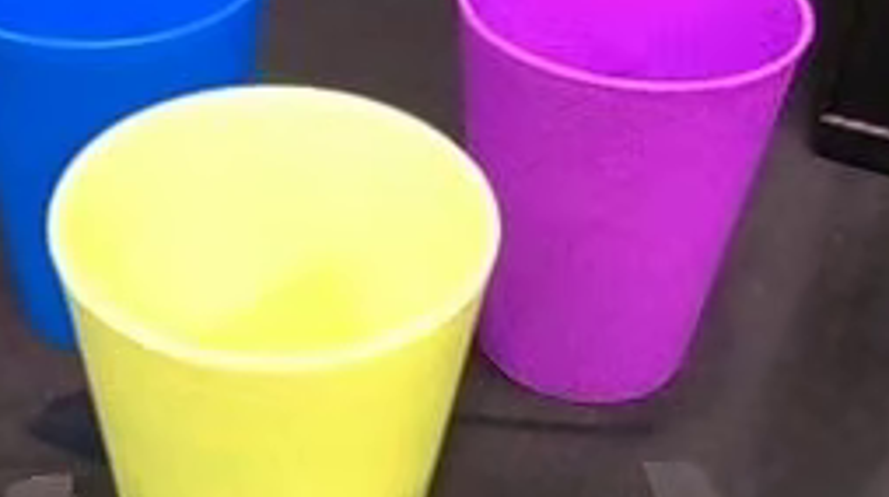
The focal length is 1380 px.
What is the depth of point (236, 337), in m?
0.239
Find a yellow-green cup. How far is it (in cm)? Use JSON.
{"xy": [274, 253], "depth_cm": 23.3}
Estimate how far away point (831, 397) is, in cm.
27.8
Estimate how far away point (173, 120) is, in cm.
21.7
